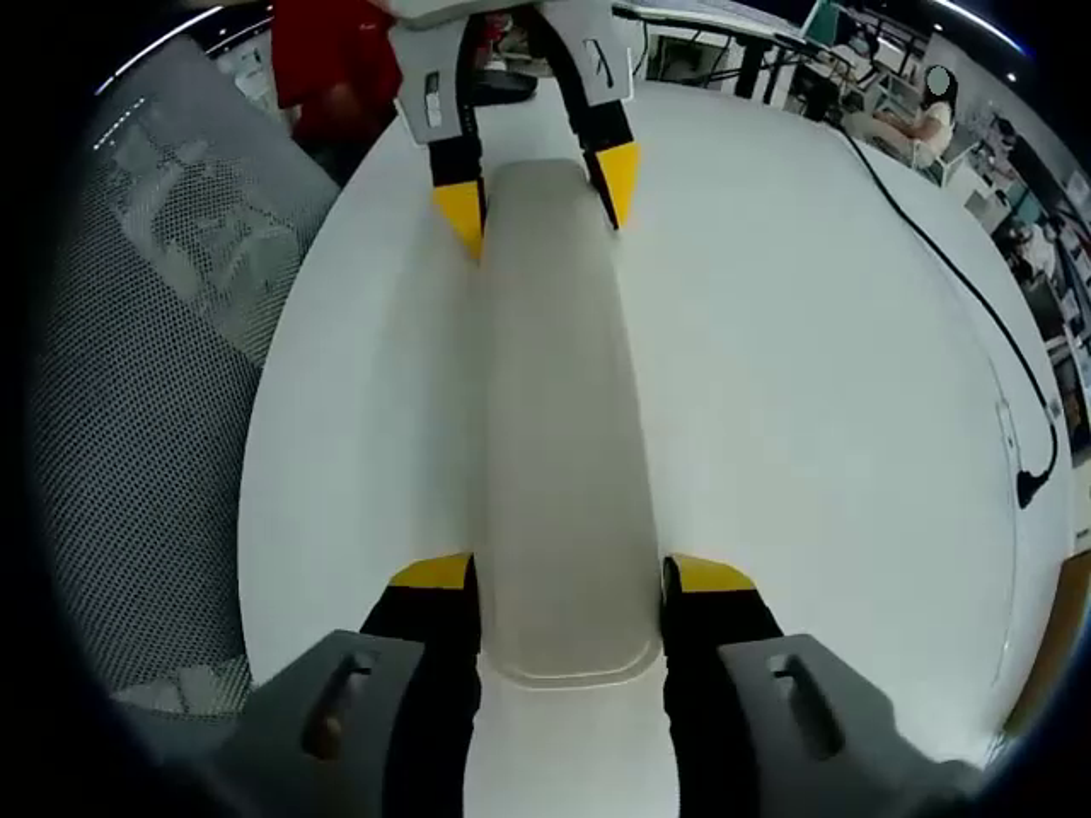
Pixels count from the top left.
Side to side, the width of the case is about 49 mm.
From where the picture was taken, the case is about 109 mm away.
